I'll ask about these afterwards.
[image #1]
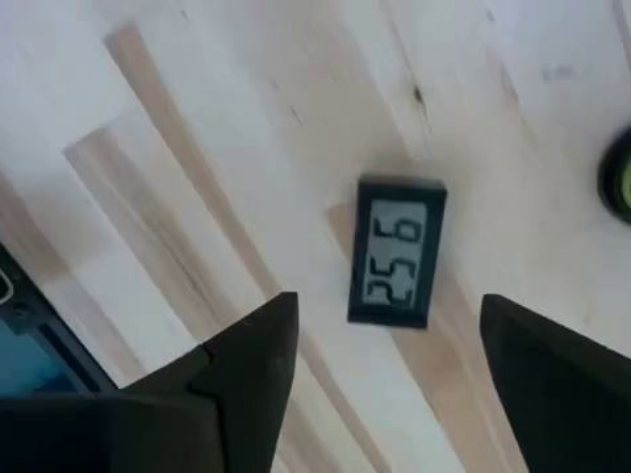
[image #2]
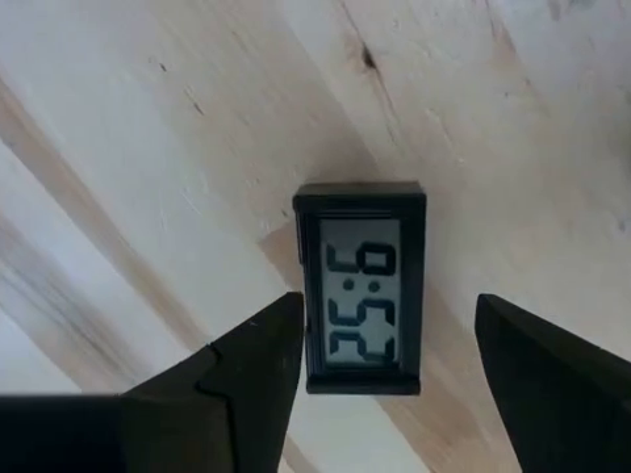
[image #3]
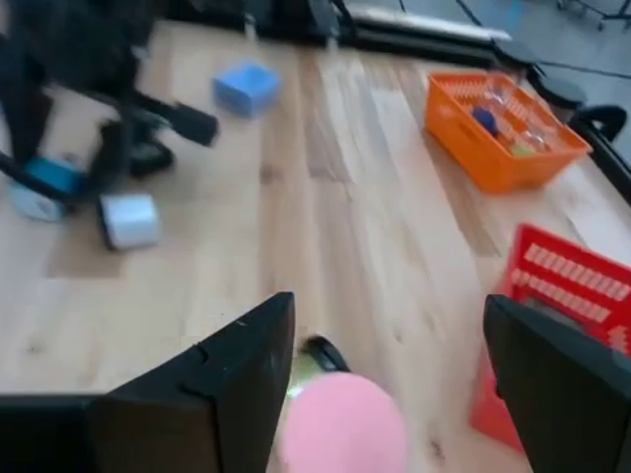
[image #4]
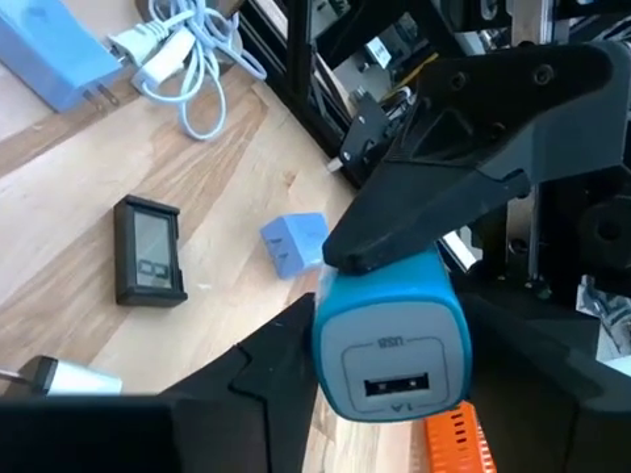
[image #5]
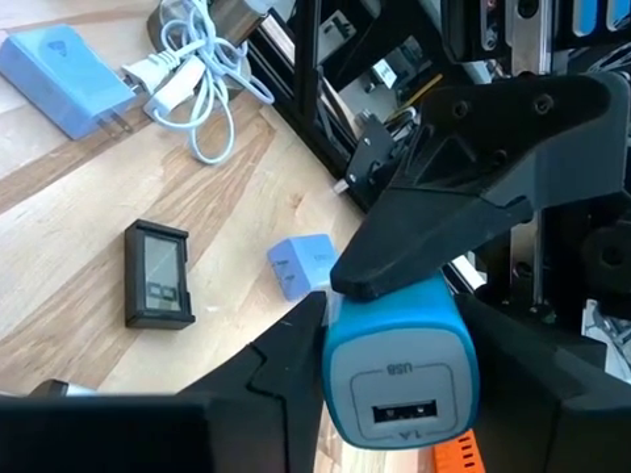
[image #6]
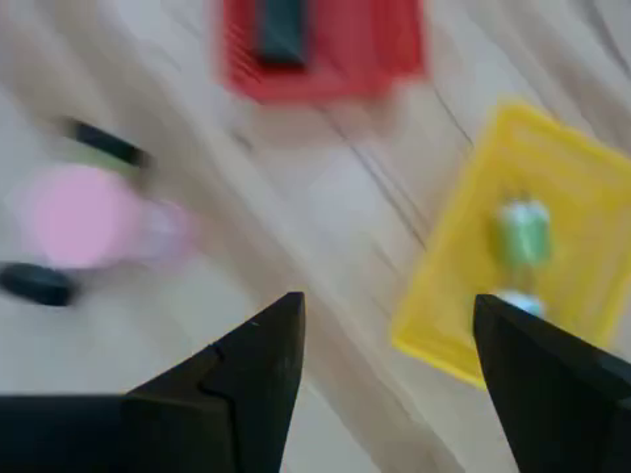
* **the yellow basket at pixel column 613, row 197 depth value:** 25.3 cm
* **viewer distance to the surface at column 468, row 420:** 27.4 cm
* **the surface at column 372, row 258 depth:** 28.2 cm
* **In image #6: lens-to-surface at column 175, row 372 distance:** 6.8 cm
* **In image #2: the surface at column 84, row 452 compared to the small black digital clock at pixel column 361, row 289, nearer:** the surface at column 84, row 452
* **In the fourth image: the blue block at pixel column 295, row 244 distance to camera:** 33.4 cm
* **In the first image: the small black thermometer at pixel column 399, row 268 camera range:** 17.4 cm
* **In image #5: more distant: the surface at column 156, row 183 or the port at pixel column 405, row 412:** the surface at column 156, row 183
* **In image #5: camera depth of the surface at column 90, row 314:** 23.1 cm
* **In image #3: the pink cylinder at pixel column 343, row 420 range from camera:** 14.5 cm
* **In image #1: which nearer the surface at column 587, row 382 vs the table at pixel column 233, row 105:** the surface at column 587, row 382
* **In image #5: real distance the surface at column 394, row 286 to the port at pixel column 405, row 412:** 2.4 cm
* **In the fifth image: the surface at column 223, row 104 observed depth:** 37.4 cm
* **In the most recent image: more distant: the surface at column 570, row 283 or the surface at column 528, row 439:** the surface at column 570, row 283
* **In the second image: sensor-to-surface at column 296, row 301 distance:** 10.1 cm
